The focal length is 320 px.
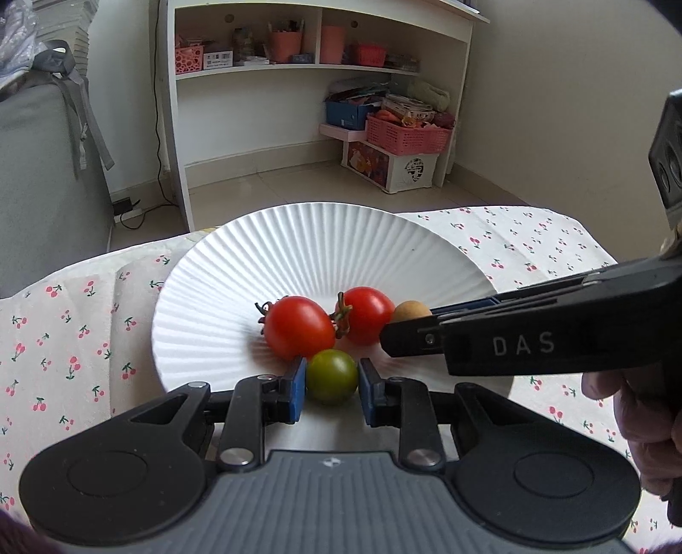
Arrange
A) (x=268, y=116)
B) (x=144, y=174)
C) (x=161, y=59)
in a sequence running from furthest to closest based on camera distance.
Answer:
(x=268, y=116), (x=144, y=174), (x=161, y=59)

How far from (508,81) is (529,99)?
0.103 meters

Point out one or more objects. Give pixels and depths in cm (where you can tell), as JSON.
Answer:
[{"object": "cherry-print tablecloth", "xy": [64, 323], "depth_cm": 18.9}, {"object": "tan round fruit", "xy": [410, 311]}, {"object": "green tomato", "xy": [333, 375], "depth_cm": 13.9}, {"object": "white ribbed plate", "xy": [323, 252], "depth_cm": 23.8}]

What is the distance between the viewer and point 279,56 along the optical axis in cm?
81.5

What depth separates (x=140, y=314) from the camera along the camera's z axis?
0.667 feet

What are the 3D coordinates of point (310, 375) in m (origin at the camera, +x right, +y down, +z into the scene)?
(-0.010, 0.038, 0.142)

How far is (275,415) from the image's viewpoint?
0.103 meters

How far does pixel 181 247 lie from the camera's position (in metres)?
0.259

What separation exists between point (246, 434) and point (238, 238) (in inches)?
6.77

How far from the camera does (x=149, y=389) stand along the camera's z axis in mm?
165

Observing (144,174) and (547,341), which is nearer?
(547,341)

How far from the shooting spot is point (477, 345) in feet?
0.291

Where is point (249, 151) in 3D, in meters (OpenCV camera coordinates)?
(-0.318, -0.544, 1.122)

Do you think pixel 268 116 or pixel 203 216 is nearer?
pixel 203 216

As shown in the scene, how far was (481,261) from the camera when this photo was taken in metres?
0.291

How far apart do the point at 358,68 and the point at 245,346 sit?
3.644 feet

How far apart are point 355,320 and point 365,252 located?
7.3 centimetres

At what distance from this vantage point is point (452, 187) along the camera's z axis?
3.947 ft
